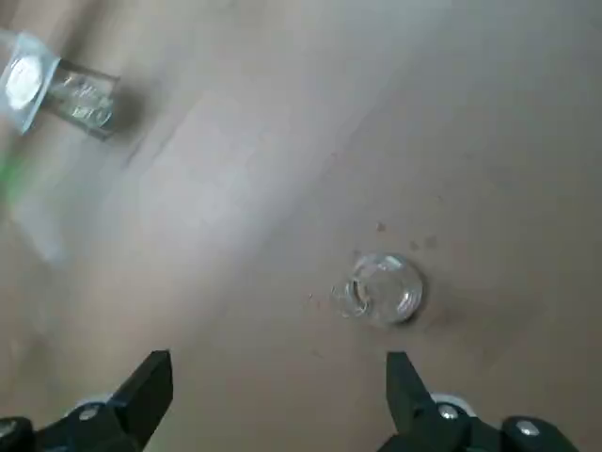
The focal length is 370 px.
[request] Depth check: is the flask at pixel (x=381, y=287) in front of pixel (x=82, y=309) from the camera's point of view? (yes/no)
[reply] Yes
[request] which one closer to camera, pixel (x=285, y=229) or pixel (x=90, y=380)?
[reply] Pixel (x=285, y=229)
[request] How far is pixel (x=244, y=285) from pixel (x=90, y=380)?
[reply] 356 millimetres
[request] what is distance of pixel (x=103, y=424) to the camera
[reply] 92 millimetres
